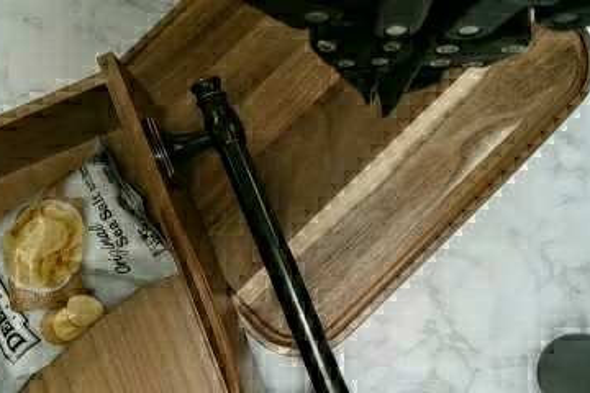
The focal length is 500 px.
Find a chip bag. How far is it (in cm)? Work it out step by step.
Location: (46, 271)
Edges: (5, 218), (87, 328)
Size in the image = √((87 - 5)² + (328 - 218)²) = 137 px
Actual size ≈ 10.7 cm
Distance from the camera = focal length · actual size / size in the image = 500 · 10.7 / 137 = 39.1 cm
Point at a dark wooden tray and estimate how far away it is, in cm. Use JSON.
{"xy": [415, 187], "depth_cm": 43.3}
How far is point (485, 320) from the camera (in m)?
0.425
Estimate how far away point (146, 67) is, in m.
0.459
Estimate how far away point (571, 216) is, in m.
0.432
